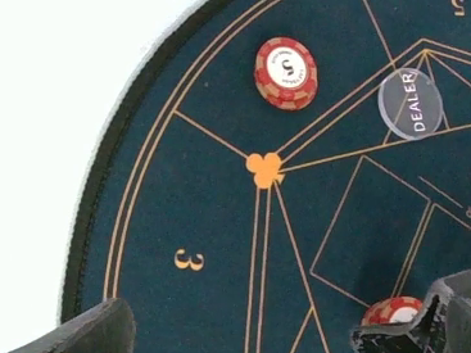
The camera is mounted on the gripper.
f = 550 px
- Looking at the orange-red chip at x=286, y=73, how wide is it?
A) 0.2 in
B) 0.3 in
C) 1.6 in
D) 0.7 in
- C)
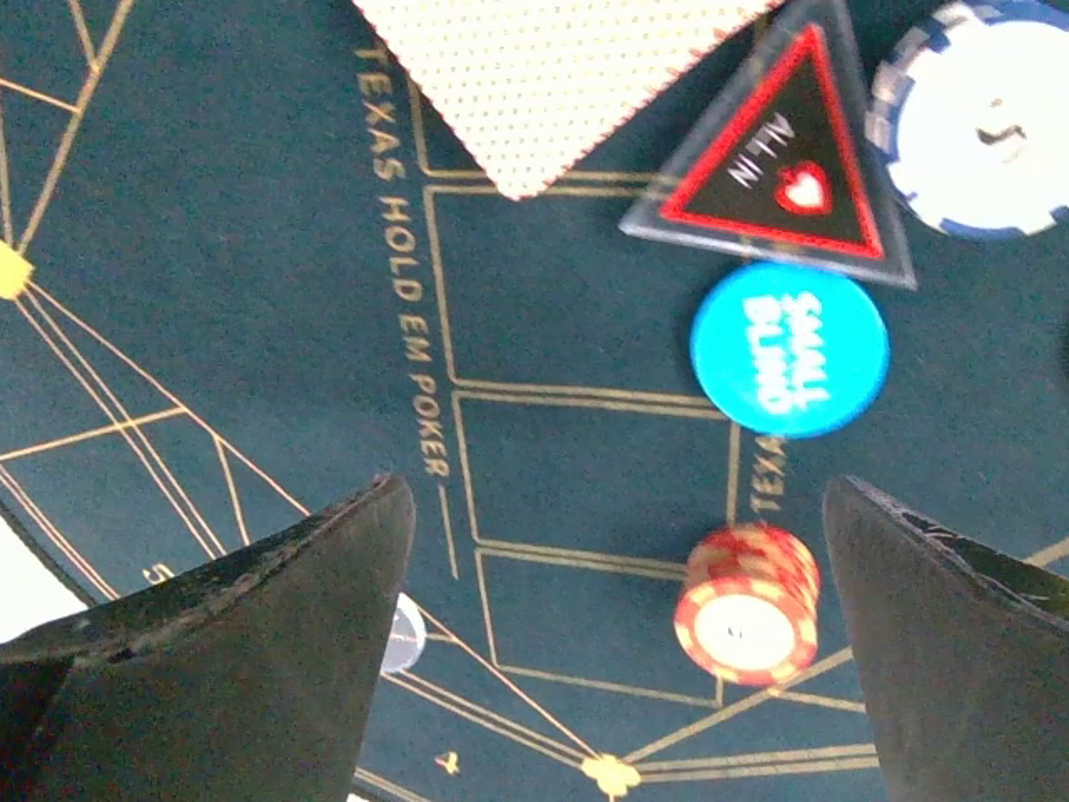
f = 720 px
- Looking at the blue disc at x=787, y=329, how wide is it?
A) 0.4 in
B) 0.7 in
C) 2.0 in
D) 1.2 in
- C)
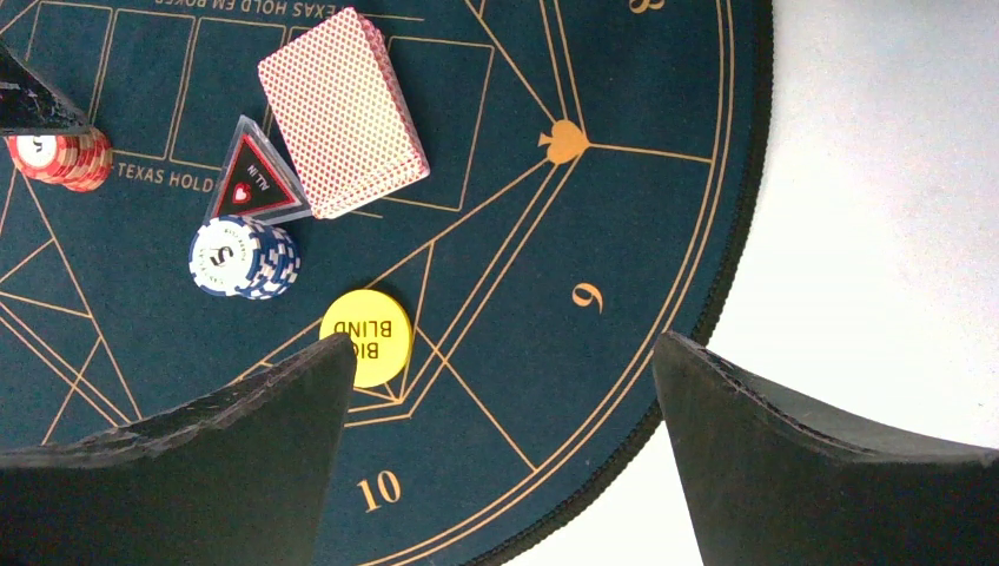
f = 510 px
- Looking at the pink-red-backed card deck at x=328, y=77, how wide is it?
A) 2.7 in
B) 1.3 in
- A)
